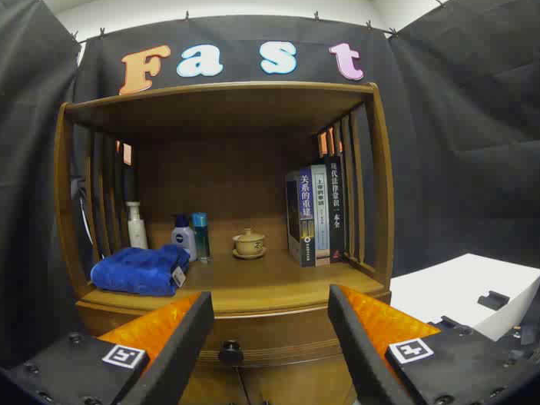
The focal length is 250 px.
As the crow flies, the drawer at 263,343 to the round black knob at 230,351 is 2.5 inches.
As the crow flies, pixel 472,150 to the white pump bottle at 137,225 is 57.5 inches.
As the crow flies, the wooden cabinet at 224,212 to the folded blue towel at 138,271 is 14.4 inches.
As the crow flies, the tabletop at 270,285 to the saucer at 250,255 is 7.4 inches.
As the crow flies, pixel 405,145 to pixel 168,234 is 50.0 inches.
